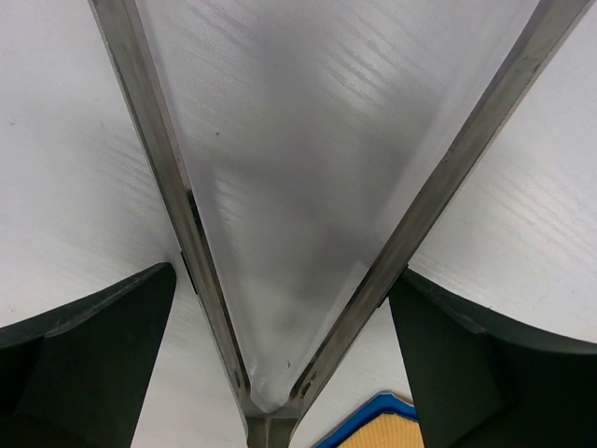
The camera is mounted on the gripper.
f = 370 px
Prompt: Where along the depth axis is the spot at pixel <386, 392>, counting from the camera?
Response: about 185 millimeters

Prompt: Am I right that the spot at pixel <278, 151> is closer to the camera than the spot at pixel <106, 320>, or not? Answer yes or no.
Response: no

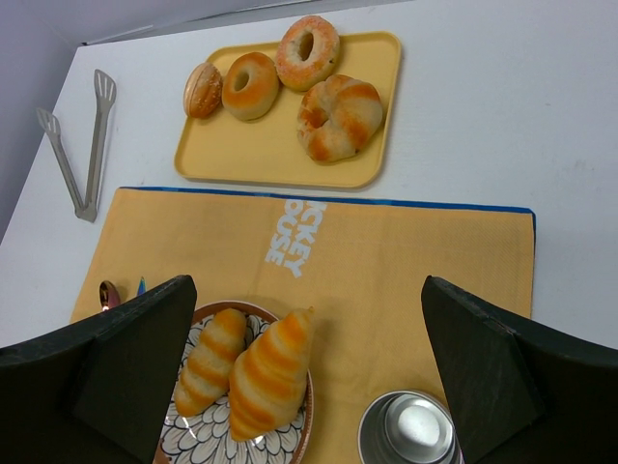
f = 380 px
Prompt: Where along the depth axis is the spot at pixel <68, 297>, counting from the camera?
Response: about 566 millimeters

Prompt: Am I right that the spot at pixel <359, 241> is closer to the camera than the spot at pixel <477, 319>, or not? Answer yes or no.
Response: no

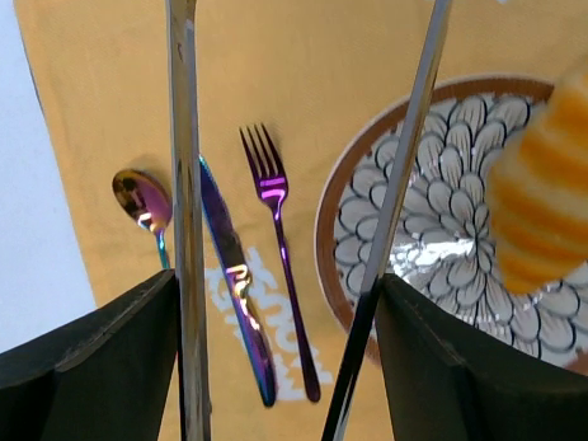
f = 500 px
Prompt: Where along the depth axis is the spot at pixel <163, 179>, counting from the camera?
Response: about 370 millimeters

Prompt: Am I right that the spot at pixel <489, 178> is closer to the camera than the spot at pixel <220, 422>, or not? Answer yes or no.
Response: yes

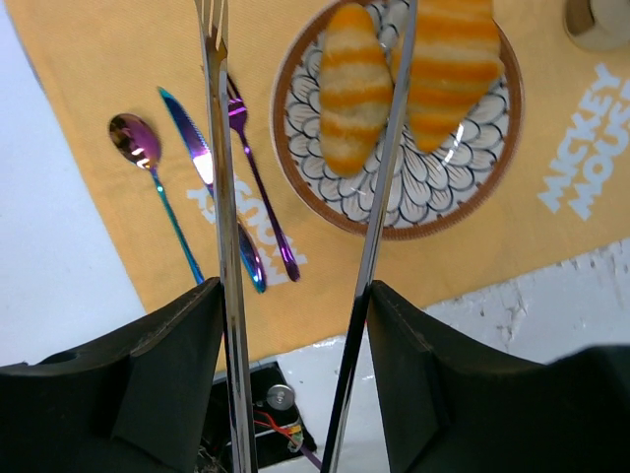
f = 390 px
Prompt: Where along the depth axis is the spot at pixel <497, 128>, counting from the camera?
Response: about 320 millimeters

